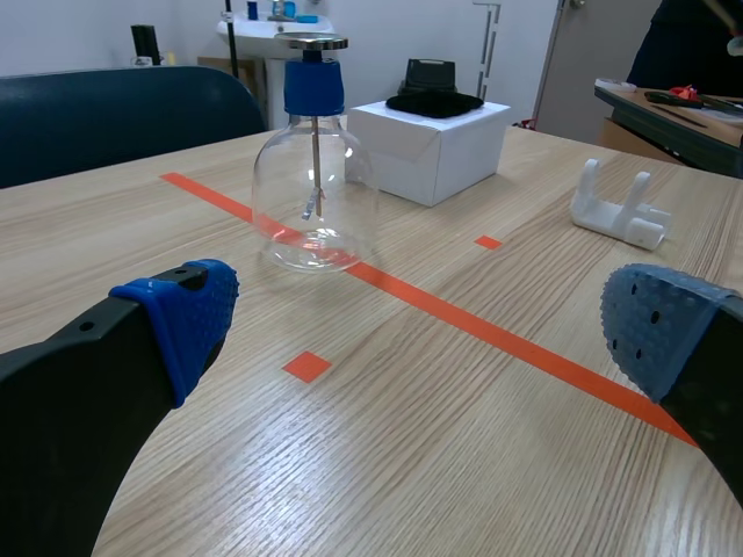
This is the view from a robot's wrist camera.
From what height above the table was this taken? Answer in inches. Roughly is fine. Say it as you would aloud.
seven inches
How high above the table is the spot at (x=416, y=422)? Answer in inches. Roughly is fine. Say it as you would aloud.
zero inches
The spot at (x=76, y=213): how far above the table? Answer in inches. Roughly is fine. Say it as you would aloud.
zero inches
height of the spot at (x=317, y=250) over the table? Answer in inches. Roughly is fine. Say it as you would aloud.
one inch
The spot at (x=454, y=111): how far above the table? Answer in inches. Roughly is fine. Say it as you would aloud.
three inches
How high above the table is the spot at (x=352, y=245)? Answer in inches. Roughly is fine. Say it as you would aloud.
one inch
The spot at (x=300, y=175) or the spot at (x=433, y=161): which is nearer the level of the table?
the spot at (x=433, y=161)
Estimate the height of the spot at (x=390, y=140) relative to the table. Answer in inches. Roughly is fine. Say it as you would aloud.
two inches
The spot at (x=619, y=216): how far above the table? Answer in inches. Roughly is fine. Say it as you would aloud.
one inch
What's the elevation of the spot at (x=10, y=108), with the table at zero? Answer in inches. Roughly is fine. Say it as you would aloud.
two inches
